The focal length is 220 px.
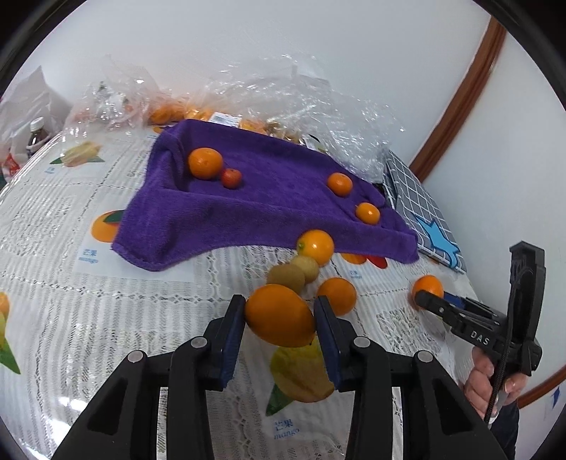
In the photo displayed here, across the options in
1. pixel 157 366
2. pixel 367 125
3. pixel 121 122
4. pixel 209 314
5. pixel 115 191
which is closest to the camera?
pixel 157 366

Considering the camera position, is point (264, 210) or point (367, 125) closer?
point (264, 210)

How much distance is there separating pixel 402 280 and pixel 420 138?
61.3cm

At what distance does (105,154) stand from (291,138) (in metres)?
0.324

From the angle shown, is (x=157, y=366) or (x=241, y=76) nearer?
(x=157, y=366)

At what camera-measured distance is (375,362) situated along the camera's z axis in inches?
2.60

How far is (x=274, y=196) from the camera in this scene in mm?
257

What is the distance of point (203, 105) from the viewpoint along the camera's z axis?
0.339 m

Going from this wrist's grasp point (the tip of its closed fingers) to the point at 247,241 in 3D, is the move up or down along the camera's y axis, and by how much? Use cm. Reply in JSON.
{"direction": "up", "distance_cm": 3.8}

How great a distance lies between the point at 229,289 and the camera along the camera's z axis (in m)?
0.152

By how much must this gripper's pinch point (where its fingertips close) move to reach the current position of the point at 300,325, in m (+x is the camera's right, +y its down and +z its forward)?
(0.011, 0.006, -0.023)

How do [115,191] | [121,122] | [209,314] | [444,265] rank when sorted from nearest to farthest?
[209,314] < [115,191] < [121,122] < [444,265]

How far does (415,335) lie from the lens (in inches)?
7.43

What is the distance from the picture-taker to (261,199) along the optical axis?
0.241 metres

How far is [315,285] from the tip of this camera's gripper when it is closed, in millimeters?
68

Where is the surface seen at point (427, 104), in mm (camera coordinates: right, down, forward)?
(470, -451, 463)

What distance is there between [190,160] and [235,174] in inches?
2.08

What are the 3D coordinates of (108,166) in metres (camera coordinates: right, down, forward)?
(-0.201, -0.092, 0.183)

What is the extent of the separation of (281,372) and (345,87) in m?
0.588

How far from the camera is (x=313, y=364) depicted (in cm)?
13.3

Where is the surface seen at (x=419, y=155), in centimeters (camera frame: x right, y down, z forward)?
(49.4, -31.9, 60.8)

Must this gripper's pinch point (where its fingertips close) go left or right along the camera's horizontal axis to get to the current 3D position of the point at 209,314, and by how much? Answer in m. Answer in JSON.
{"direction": "left", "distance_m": 0.046}

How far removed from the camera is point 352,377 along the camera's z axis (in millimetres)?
66

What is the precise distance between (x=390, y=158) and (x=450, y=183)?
29.3cm

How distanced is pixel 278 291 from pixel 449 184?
742mm

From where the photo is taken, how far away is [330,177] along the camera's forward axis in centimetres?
33.5
